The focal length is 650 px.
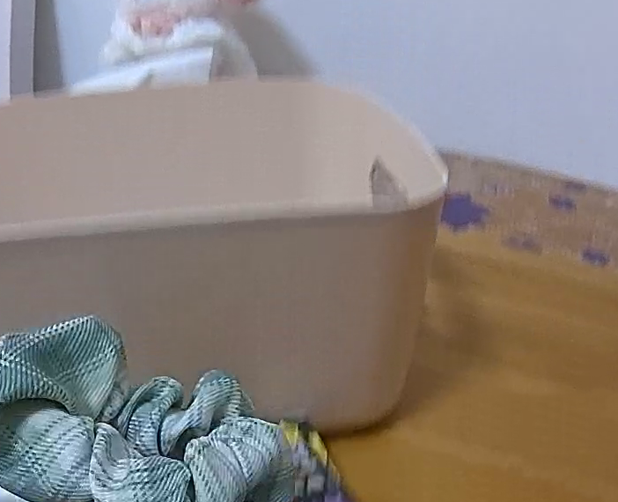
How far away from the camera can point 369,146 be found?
378 millimetres

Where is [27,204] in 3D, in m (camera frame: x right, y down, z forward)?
(-0.181, -0.035, 0.403)

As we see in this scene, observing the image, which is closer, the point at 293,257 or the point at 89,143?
the point at 293,257

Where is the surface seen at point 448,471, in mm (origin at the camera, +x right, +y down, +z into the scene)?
(66, 97, 283)

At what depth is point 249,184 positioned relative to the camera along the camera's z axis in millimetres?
425

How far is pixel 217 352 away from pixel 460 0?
0.501 metres

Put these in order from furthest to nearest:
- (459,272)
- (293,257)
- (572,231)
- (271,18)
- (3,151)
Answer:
(271,18) → (572,231) → (459,272) → (3,151) → (293,257)

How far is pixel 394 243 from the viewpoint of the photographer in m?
0.241

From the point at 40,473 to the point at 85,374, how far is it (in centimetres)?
2.4

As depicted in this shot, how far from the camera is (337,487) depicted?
0.240m

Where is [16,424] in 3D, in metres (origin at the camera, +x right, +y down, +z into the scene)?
(-0.062, 0.036, 0.127)

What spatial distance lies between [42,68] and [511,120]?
0.573m

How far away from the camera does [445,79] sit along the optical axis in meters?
0.650

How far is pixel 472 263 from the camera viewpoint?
0.462 m

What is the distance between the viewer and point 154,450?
0.437 ft

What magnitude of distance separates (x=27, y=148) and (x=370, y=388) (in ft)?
0.860

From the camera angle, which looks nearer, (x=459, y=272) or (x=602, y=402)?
(x=602, y=402)

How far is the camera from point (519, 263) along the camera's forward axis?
467 millimetres

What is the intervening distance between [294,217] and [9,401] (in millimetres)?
121

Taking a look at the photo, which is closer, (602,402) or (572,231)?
(602,402)

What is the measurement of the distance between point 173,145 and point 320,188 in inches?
3.80

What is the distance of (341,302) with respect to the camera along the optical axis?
9.73 inches

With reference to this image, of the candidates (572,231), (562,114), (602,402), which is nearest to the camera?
(602,402)
